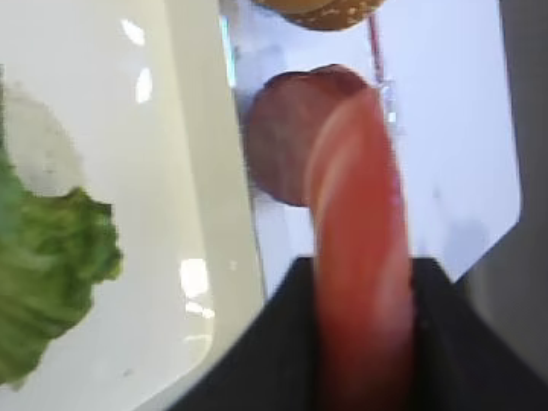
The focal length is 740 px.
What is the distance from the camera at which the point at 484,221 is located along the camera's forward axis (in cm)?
65.7

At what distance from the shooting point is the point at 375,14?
0.498 m

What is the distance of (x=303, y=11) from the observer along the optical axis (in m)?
0.351

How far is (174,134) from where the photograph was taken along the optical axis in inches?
13.51

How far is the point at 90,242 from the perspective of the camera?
0.248 metres

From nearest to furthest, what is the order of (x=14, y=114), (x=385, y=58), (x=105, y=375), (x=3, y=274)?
(x=3, y=274) < (x=14, y=114) < (x=105, y=375) < (x=385, y=58)

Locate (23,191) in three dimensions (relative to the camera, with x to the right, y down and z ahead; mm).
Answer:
(-77, -5, 243)

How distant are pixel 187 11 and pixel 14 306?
153 millimetres

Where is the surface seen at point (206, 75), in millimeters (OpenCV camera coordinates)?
(-30, -59, 338)

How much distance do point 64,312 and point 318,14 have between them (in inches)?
7.42

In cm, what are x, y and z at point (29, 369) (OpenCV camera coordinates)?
(-7.7, 5.1, 25.6)

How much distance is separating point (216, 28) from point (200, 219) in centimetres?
8.9

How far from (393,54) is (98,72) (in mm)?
266

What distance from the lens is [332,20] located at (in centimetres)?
36.6

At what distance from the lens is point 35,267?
0.782ft

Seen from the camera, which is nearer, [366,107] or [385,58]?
[366,107]

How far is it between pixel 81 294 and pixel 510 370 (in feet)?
0.640

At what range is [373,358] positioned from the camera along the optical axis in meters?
0.095

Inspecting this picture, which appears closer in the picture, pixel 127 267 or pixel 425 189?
pixel 127 267

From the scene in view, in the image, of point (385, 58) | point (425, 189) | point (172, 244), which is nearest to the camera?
point (172, 244)

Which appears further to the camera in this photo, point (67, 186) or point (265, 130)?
point (265, 130)

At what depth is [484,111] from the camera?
663 mm

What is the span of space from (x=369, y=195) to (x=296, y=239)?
1.032 ft
